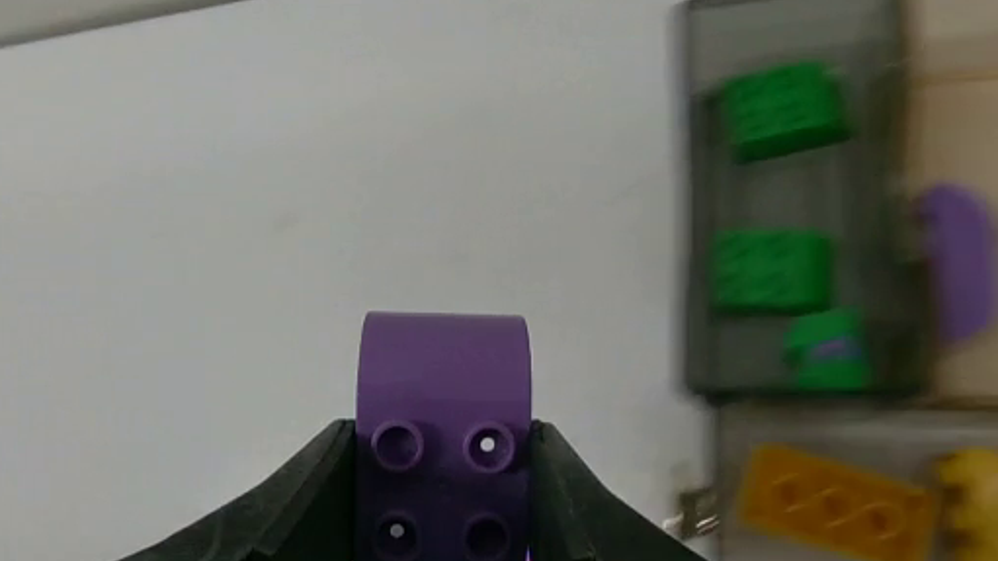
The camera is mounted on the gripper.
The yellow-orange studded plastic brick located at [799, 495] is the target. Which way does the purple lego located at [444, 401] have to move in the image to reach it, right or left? right
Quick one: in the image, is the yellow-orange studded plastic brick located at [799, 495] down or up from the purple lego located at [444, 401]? down
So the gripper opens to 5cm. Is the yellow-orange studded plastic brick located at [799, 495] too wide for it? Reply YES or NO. NO
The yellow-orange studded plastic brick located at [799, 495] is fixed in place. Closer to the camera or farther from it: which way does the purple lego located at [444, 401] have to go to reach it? farther
